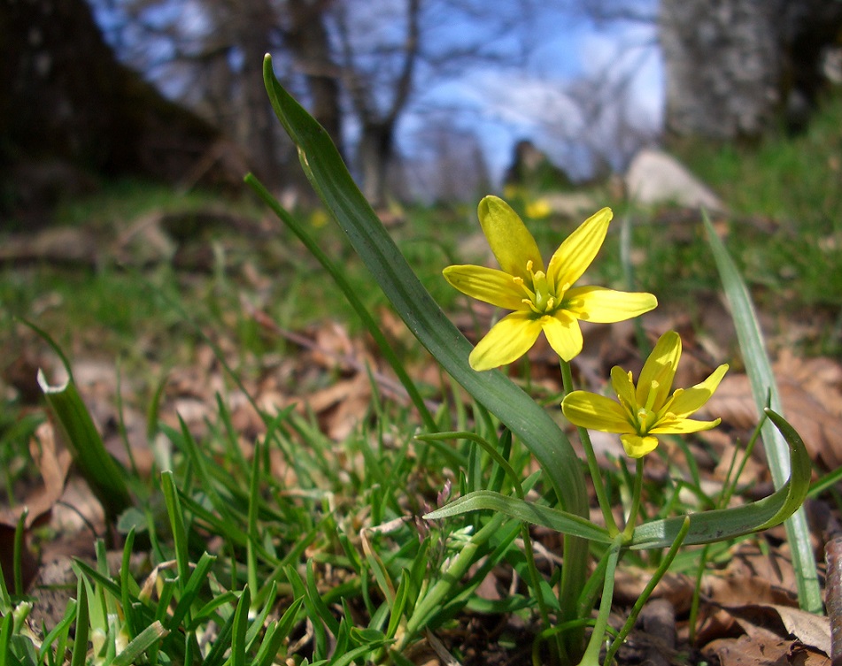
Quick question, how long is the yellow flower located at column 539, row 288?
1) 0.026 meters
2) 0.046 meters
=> 1)
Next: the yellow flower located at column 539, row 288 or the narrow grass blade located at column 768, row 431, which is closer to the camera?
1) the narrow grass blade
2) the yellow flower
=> 2)
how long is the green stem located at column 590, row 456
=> 0.022 meters
